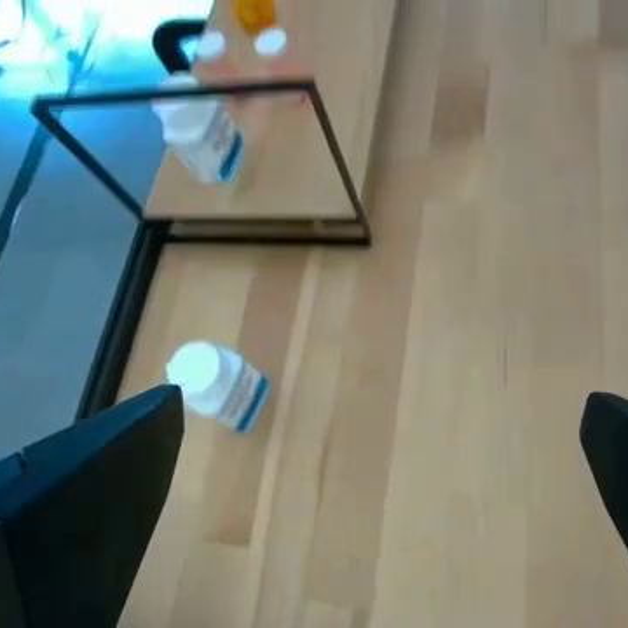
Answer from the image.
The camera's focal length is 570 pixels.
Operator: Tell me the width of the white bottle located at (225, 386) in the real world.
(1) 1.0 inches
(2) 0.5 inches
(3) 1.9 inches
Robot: 3
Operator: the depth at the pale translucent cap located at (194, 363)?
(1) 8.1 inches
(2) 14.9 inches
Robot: 2
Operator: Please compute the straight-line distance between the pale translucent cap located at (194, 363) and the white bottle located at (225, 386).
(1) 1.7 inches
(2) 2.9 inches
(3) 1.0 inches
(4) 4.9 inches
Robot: 3
